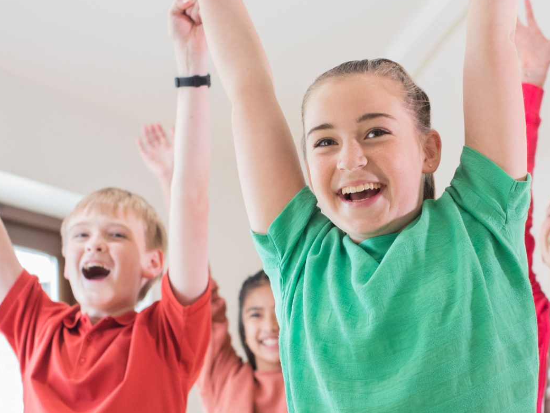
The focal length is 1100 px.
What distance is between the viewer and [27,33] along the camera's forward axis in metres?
3.44

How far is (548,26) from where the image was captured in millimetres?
4192

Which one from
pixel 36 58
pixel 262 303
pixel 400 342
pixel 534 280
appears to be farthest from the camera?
pixel 36 58

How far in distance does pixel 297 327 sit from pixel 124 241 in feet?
3.45

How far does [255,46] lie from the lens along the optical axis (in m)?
1.38

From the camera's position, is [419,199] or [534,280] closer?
[419,199]

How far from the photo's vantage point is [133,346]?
2012mm

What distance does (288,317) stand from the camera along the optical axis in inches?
49.9

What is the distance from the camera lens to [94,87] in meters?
3.91

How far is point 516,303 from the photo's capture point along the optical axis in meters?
1.22

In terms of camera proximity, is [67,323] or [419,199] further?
[67,323]

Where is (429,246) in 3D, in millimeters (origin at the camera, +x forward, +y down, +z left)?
(1211, 44, -172)

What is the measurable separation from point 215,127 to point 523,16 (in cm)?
129

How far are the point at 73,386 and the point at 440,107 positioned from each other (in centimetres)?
285

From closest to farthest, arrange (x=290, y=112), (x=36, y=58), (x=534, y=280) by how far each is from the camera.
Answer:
(x=534, y=280), (x=36, y=58), (x=290, y=112)

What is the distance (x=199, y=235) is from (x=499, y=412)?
962 millimetres

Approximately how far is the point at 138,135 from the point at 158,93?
0.89 feet

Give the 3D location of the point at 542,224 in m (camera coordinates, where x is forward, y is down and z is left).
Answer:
(2.48, 0.04, -0.61)

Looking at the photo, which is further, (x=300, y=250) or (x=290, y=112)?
(x=290, y=112)

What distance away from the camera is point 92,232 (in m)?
2.23

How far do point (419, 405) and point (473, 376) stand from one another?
66 millimetres

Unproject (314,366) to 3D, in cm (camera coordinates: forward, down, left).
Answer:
(120, 18, -4)

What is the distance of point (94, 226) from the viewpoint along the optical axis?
2232 millimetres
